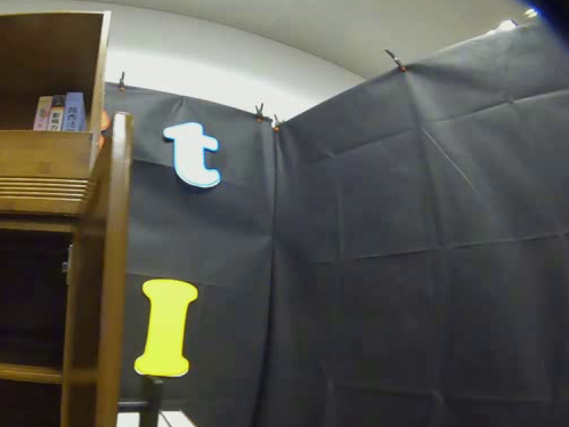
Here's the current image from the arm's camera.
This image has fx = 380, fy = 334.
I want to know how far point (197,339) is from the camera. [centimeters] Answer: Looks like 101.4 centimeters.
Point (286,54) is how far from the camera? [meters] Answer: It's about 2.041 meters away.
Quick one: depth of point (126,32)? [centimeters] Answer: Depth: 150.6 centimeters.
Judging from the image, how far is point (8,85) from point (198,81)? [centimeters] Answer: Around 84.1 centimeters, point to point.
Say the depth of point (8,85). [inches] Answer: It's about 29.8 inches away.
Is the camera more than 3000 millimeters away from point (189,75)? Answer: No.
